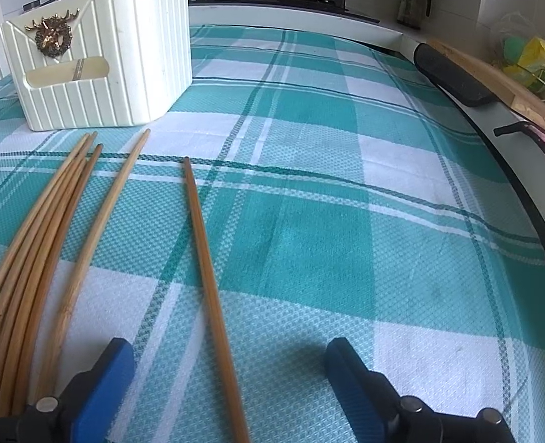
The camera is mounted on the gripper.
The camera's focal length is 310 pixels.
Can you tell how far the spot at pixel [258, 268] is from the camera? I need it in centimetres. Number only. 14.1
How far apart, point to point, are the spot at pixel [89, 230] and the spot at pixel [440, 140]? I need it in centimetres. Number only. 31.2
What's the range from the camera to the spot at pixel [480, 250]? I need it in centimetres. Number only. 16.8
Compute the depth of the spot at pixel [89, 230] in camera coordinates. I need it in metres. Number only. 0.147
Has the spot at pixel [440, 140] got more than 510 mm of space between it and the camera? No.
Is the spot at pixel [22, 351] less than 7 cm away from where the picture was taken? No.
